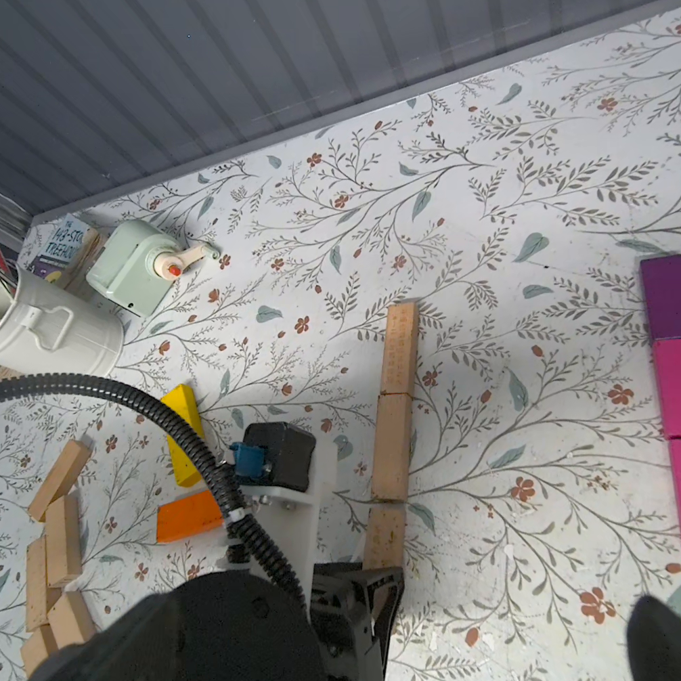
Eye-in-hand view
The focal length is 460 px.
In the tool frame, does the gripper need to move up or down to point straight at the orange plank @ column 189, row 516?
Down.

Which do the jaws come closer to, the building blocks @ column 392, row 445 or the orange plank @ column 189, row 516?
The building blocks.

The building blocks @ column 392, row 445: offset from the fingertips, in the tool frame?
Left 1.1 cm; down 12.0 cm; forward 22.2 cm.

